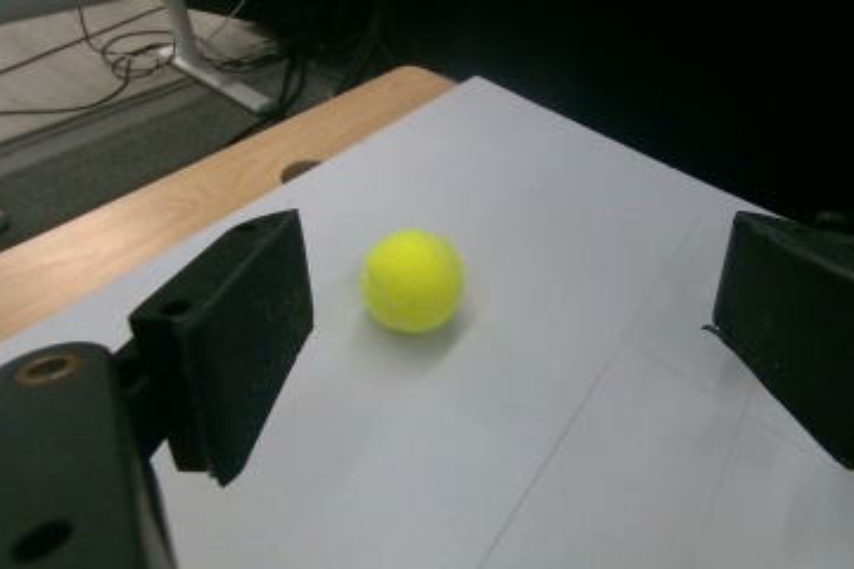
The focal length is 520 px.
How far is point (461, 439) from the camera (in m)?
0.305
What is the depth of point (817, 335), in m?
0.080
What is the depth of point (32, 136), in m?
1.458
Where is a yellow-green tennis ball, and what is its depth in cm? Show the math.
Pixel: (413, 271)
Edges: (361, 282), (461, 282)
Size in pixels = 461 - 361 = 100 px
Actual size ~ 6.2 cm
Distance = focal length * actual size / size in pixels = 520 * 6.2 / 100 = 32.2 cm
